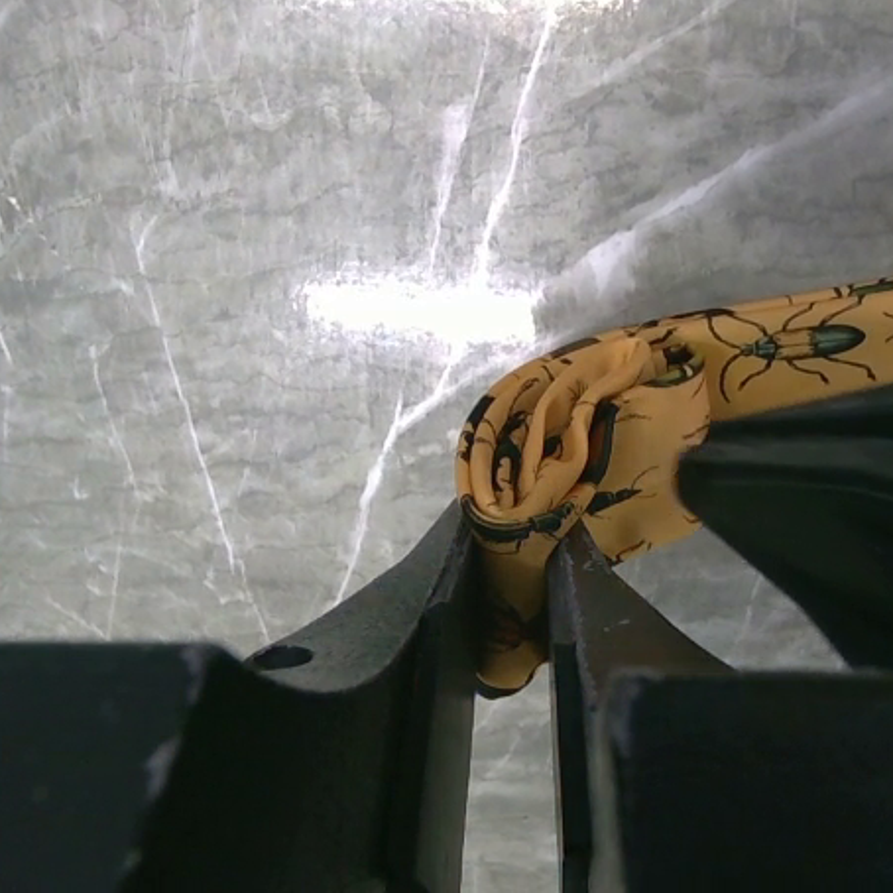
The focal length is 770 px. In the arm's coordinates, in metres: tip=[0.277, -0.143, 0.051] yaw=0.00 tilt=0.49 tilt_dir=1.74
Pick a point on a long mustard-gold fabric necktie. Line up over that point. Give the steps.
Long mustard-gold fabric necktie: pixel (581, 435)
Spot straight below the gripper: (519, 517)
Offset right in the picture ≈ 0.012 m
Offset up in the picture ≈ 0.019 m
Picture right, in the arm's axes = (cos(yaw), sin(yaw)) = (cos(0.00), sin(0.00)) = (1.000, 0.000)
Picture up, in the arm's axes = (-sin(yaw), cos(yaw)) = (0.000, 1.000)
Move = offset right × picture right + offset up × picture up = 0.012 × (1.000, 0.000) + 0.019 × (0.000, 1.000) = (0.012, 0.019) m
Goal = tip + move = (0.277, -0.143) + (0.012, 0.019) = (0.289, -0.124) m
Length of the move = √(0.012² + 0.019²) = 0.022 m
Lined up before the move (within 0.02 m)? 0.022 ≥ 0.02, so no
